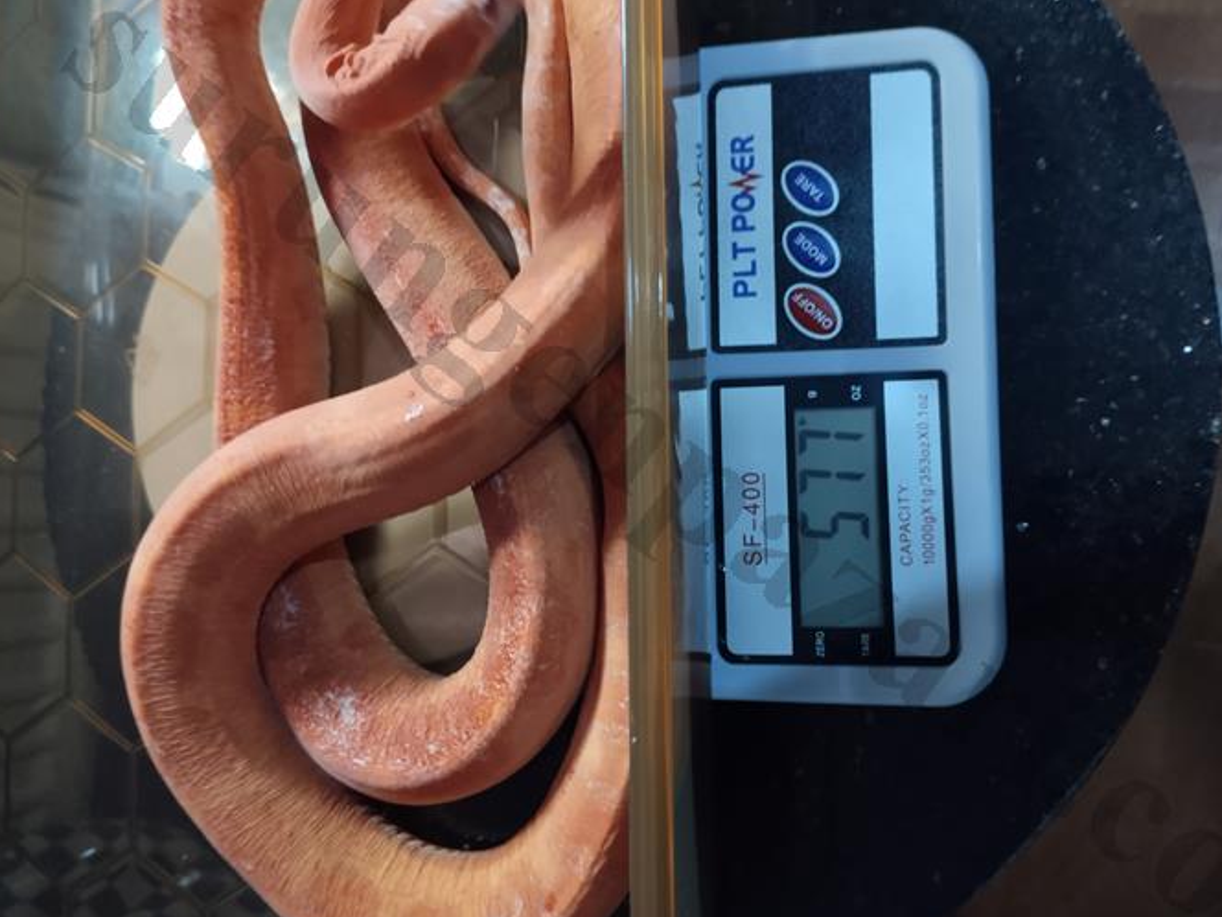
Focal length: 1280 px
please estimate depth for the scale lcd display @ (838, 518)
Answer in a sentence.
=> The scale lcd display @ (838, 518) has a depth from the camera of 31.4 centimeters.
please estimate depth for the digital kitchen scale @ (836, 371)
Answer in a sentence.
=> The digital kitchen scale @ (836, 371) has a depth from the camera of 31.6 centimeters.
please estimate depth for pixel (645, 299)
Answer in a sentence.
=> Pixel (645, 299) has a depth from the camera of 27.0 centimeters.
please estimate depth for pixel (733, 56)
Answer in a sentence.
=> Pixel (733, 56) has a depth from the camera of 32.6 centimeters.
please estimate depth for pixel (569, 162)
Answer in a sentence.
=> Pixel (569, 162) has a depth from the camera of 32.6 centimeters.
